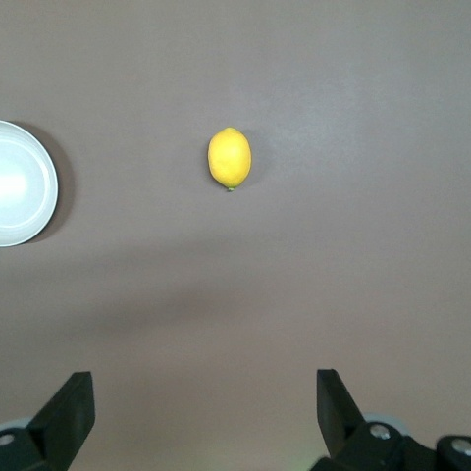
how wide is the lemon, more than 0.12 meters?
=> no
